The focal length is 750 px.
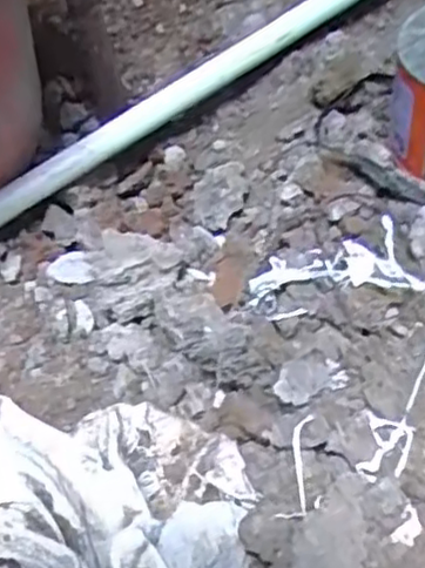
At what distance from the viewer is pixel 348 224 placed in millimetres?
536

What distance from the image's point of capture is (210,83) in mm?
611

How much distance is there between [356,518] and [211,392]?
13.7 centimetres

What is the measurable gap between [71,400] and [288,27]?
34.8 cm

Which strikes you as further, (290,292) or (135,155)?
(135,155)

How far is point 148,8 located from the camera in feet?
2.257

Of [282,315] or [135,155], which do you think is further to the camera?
[135,155]

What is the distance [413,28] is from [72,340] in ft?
1.057

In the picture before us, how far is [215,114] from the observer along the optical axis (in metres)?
0.631

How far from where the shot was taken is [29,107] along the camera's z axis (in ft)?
1.745

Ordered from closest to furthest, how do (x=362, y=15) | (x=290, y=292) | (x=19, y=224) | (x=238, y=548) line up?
(x=238, y=548) < (x=290, y=292) < (x=19, y=224) < (x=362, y=15)

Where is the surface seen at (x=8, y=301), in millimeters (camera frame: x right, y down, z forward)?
(-146, 13, 549)

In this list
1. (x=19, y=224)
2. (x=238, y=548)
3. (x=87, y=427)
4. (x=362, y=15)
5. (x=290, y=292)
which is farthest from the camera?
(x=362, y=15)

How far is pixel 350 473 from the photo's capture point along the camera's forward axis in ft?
1.399

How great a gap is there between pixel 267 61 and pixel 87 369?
0.291 metres

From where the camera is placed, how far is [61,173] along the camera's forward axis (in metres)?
0.562

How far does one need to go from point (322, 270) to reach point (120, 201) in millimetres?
187

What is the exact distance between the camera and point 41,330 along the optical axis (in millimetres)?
539

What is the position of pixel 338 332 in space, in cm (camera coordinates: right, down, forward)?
(8.5, 3.3, 49.8)

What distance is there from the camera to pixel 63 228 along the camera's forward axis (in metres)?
0.567

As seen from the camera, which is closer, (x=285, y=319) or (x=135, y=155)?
(x=285, y=319)

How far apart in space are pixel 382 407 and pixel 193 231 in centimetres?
19.1

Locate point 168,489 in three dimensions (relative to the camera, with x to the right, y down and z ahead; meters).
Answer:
(-0.027, 0.127, 0.458)
